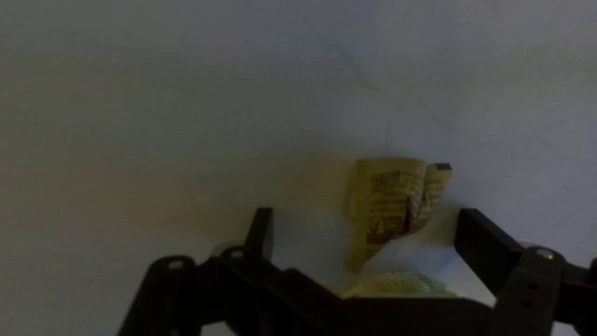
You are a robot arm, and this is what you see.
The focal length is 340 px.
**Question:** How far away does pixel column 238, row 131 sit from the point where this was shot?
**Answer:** approximately 0.148 meters

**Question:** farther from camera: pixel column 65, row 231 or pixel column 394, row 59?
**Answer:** pixel column 65, row 231

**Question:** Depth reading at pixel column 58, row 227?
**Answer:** approximately 0.161 meters

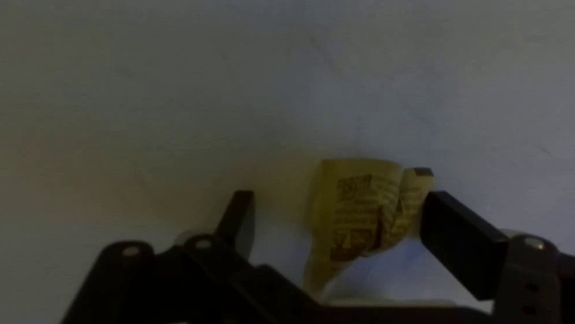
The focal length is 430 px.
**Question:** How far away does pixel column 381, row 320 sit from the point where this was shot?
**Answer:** approximately 0.094 meters

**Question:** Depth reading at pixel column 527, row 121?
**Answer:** approximately 0.162 meters

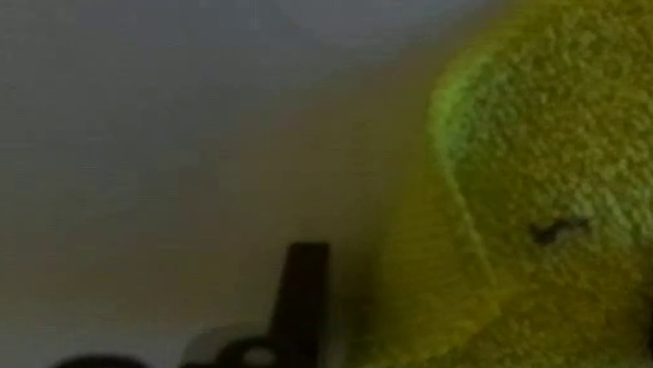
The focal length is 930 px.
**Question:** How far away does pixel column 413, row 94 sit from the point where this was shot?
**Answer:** approximately 0.158 meters

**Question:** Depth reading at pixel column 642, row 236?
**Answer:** approximately 0.158 meters

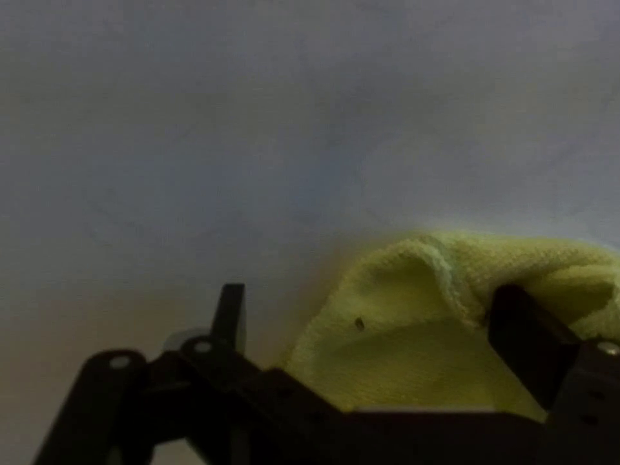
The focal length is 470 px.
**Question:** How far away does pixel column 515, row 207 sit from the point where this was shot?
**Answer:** approximately 0.159 meters

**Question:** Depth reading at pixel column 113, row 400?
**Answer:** approximately 0.093 meters

